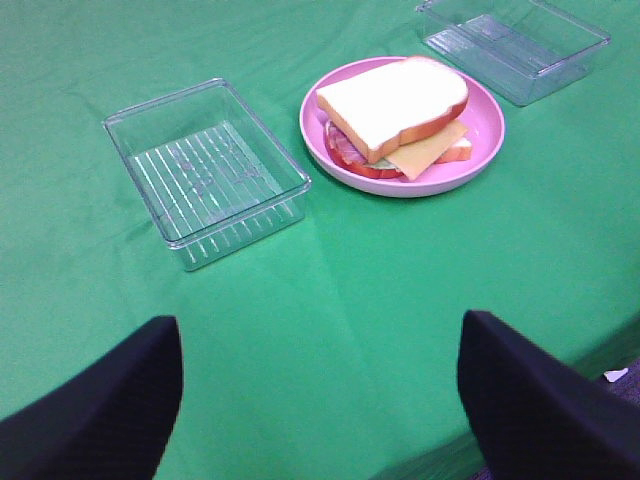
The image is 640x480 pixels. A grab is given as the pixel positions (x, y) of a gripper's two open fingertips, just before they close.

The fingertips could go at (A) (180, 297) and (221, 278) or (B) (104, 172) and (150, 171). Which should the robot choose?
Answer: B

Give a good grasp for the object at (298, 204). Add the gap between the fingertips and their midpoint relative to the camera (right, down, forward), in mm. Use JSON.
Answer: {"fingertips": [[247, 160], [295, 155]], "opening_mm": 49, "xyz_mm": [-47, -61, 497]}

